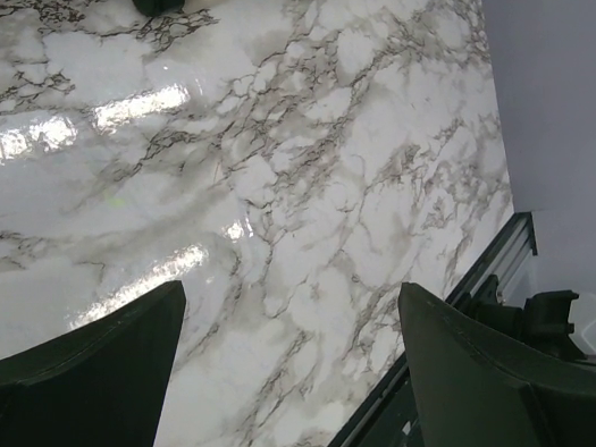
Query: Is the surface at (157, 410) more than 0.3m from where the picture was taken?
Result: No
